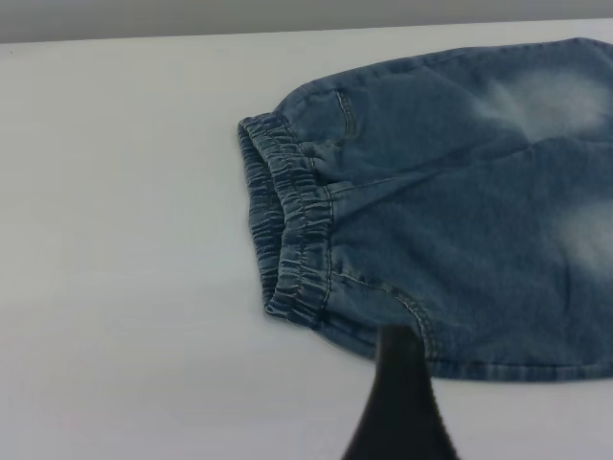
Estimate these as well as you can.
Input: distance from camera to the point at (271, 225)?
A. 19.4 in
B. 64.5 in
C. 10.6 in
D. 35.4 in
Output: A. 19.4 in
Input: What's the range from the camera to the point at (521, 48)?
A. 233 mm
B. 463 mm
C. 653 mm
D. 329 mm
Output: C. 653 mm
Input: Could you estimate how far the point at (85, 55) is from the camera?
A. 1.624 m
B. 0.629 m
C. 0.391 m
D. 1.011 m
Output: B. 0.629 m
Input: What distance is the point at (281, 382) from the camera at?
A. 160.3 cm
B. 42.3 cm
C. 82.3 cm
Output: B. 42.3 cm
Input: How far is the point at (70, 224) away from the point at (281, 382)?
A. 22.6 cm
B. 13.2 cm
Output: A. 22.6 cm
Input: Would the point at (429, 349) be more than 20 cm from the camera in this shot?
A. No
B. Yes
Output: B. Yes
